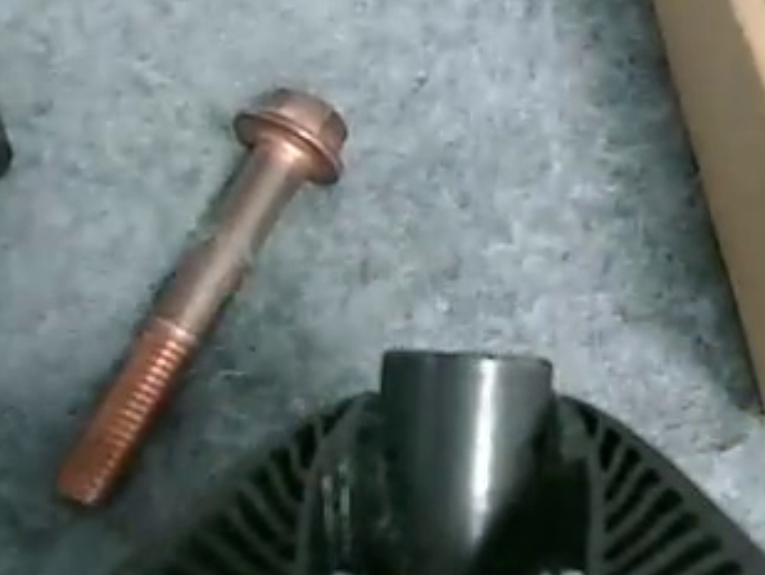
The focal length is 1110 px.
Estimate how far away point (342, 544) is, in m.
0.106
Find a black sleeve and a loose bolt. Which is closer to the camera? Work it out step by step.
Black sleeve: pixel (439, 568), depth ≈ 10.9 cm
Loose bolt: pixel (201, 293), depth ≈ 17.6 cm
Depths: 10.9 < 17.6
Answer: black sleeve
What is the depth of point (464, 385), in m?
0.111
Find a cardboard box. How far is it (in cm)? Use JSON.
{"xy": [704, 63], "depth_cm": 19.3}
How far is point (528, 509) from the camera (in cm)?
11.3
